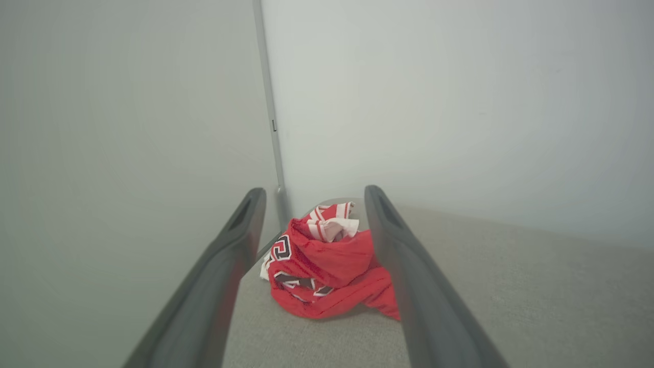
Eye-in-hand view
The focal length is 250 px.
How far from the garment seen at (x=327, y=271) is the surface at (x=201, y=113) in millimeters? Just the number.
Answer:
464
is the camera less than 100mm away from the garment seen at (x=327, y=271)
(yes/no)
Answer:
no
What is the direct line distance between the surface at (x=162, y=267) and the surface at (x=244, y=349) in millimeters? Just the number.
Answer:
373
